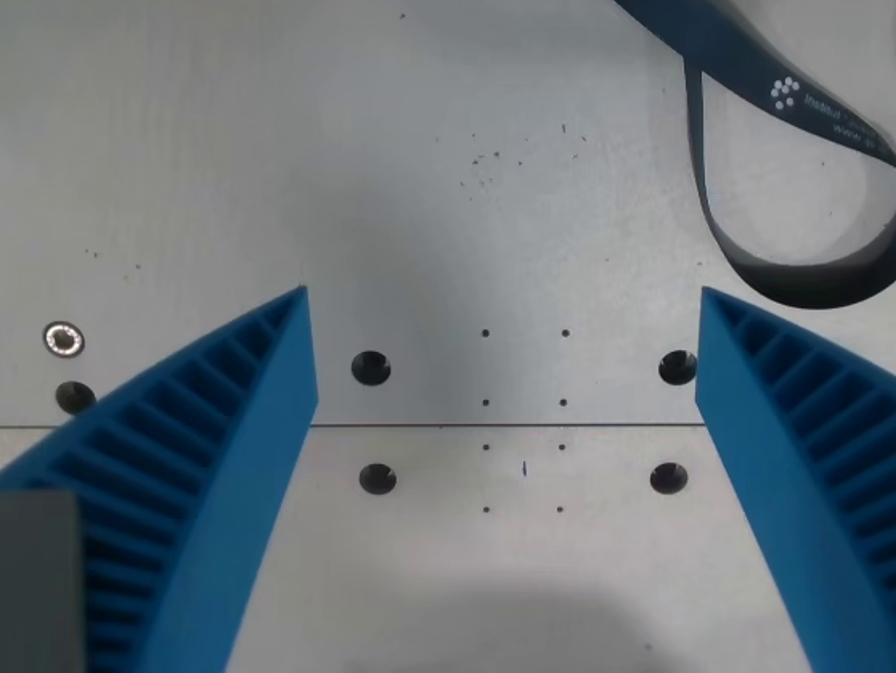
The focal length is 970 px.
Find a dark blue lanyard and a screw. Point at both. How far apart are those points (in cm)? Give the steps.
Dark blue lanyard: pixel (744, 60), depth ≈ 37.1 cm
Screw: pixel (63, 338), depth ≈ 43.5 cm
Gap in the image plane ≈ 30.7 cm
Depth gap = 43.5 - 37.1 = 6.4 cm
Total distance = sqrt(gap in the image plane^2 + depth gap^2) = sqrt(30.7^2 + 6.4^2) = 31.4 cm
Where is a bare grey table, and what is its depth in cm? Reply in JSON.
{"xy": [233, 143], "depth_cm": 39.8}
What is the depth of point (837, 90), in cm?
39.3
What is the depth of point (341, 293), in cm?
42.8
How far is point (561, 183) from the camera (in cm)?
40.8
